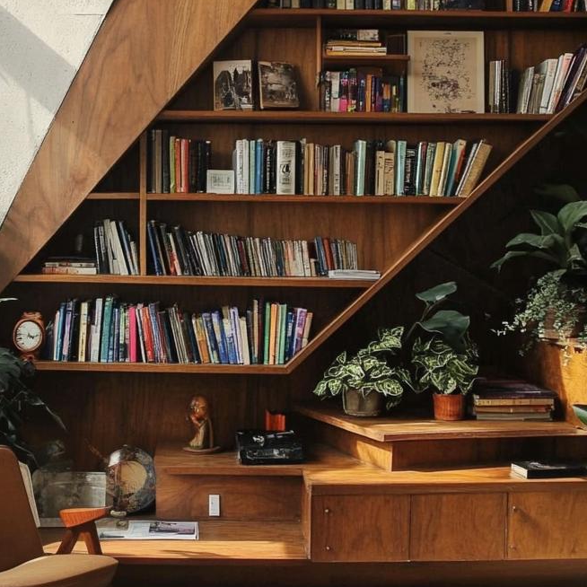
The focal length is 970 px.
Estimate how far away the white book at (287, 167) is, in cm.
441.8
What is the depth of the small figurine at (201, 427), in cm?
446.1
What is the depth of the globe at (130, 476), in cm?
439.8
